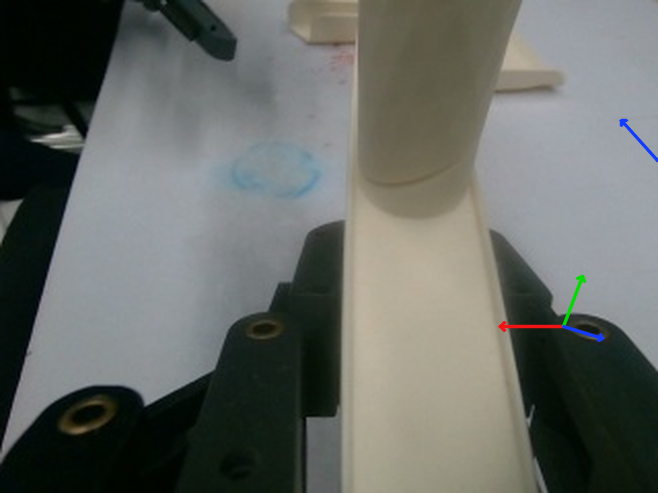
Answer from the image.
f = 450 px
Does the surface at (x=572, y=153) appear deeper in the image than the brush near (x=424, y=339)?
Yep

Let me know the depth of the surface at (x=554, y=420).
Approx. 0.07 metres

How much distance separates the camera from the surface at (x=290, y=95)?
Approx. 0.30 metres

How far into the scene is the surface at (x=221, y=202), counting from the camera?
Approx. 0.24 metres

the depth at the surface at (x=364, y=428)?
Approx. 0.07 metres

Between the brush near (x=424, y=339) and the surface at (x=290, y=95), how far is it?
Approx. 0.25 metres

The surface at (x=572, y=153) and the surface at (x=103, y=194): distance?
Approx. 0.27 metres

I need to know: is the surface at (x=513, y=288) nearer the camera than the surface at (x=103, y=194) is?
Yep

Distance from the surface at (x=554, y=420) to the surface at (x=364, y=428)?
Approx. 0.03 metres

